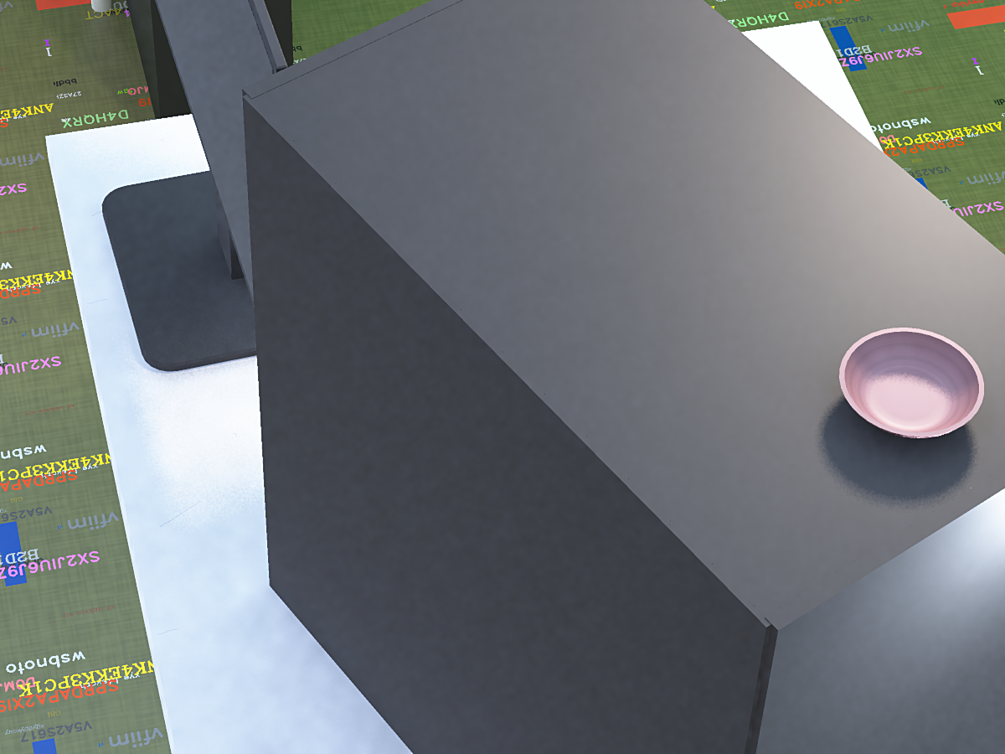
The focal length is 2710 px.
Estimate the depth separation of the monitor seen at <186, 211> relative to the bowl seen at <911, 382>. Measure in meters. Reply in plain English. The extra depth of the monitor seen at <186, 211> over the bowl seen at <911, 382> is 0.79 metres.
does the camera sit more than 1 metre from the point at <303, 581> Yes.
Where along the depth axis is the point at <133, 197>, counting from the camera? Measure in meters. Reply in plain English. The z-distance from the camera to the point at <133, 197> is 2.38 metres.
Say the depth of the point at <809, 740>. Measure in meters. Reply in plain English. From the lens, the point at <809, 740> is about 1.59 metres away.
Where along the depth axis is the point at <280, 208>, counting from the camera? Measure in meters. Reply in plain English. The distance between the lens and the point at <280, 208> is 1.76 metres.
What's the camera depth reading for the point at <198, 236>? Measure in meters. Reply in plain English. The camera sees the point at <198, 236> at a depth of 2.35 metres.
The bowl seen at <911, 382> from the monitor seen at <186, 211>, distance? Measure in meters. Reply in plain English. The monitor seen at <186, 211> lies at a distance from the bowl seen at <911, 382> of about 0.95 metres.
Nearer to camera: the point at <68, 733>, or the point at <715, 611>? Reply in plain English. The point at <68, 733> and the point at <715, 611> differ in depth, and the closer of them is the point at <715, 611>.
